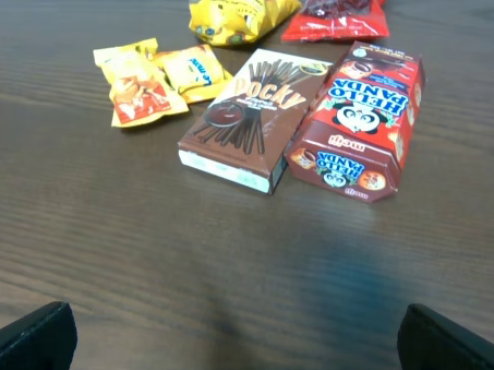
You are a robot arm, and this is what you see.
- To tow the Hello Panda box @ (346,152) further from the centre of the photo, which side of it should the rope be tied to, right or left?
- Right.
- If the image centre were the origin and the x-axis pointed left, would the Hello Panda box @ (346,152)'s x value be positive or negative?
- Negative.
